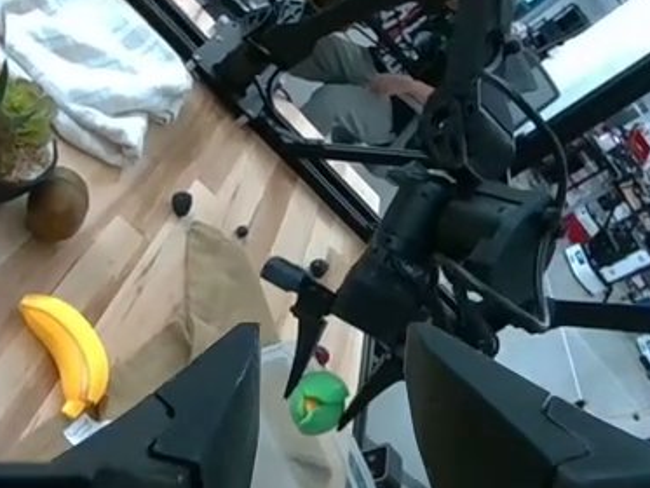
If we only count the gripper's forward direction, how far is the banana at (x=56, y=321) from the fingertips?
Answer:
0.283 metres.
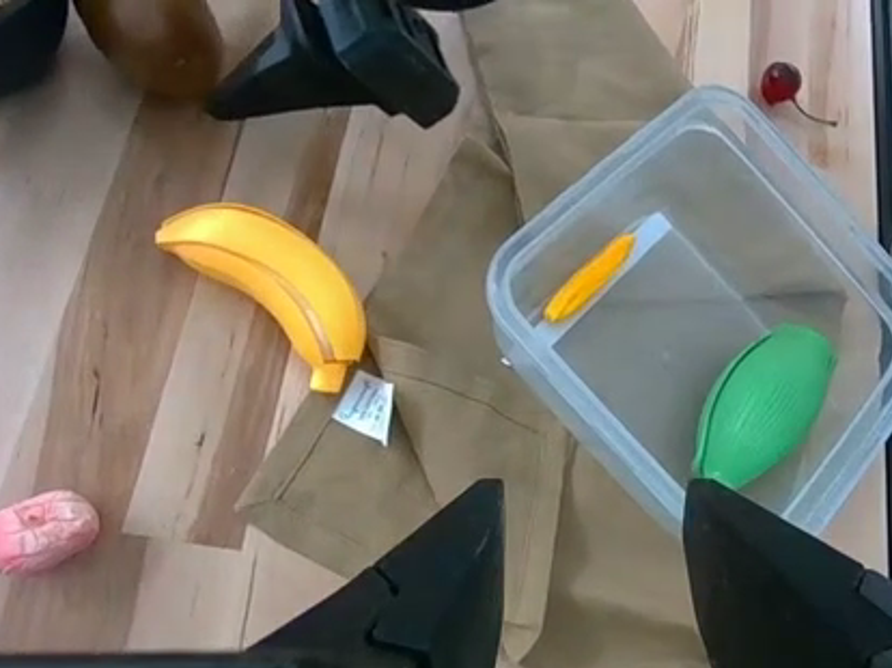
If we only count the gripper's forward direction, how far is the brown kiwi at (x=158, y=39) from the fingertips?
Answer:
0.220 metres.
